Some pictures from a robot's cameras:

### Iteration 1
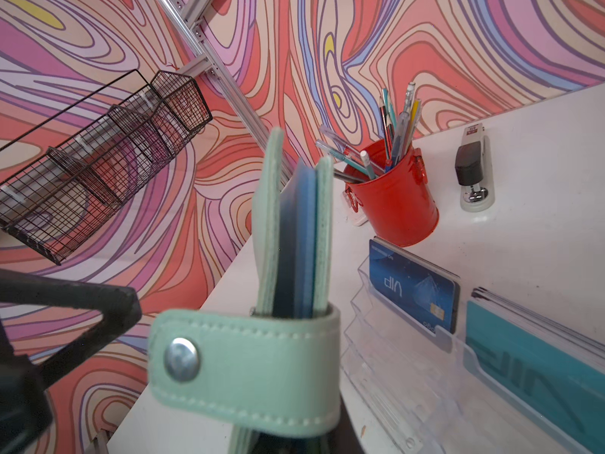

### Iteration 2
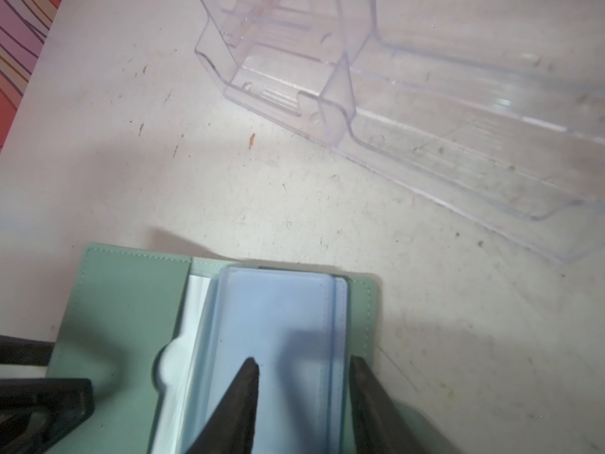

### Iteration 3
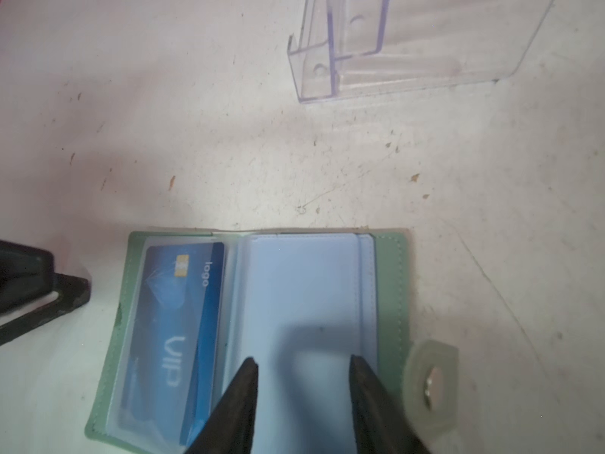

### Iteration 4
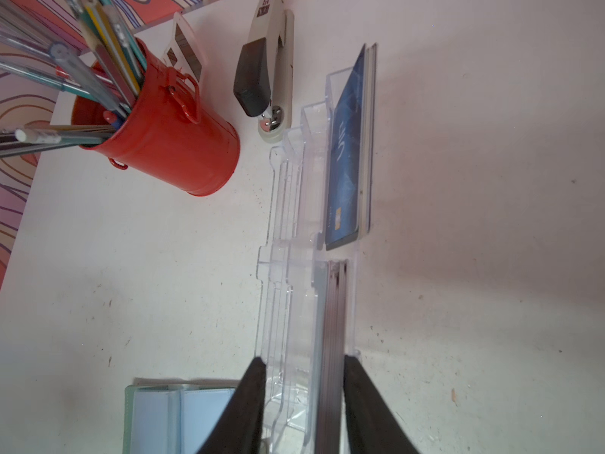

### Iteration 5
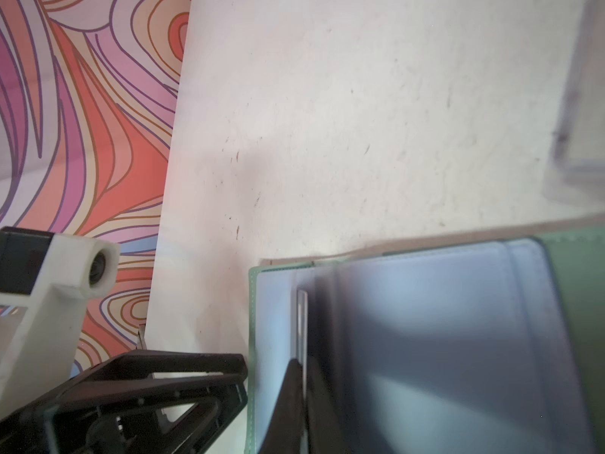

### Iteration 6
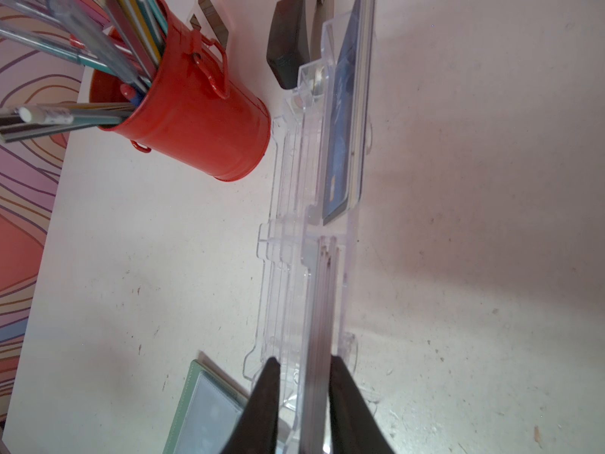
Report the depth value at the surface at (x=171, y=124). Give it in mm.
183 millimetres

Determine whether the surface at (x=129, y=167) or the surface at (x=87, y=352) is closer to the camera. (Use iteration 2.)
The surface at (x=87, y=352)

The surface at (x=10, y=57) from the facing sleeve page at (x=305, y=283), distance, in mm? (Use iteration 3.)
480 millimetres

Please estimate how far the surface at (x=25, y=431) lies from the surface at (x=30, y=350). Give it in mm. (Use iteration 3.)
46 millimetres

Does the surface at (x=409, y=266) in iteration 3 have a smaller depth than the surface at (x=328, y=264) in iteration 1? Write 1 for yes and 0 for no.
0

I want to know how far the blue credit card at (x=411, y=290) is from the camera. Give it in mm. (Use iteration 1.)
203 millimetres

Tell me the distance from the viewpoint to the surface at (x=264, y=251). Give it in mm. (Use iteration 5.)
170 millimetres

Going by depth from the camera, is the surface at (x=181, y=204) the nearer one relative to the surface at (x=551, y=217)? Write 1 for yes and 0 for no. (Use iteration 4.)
0

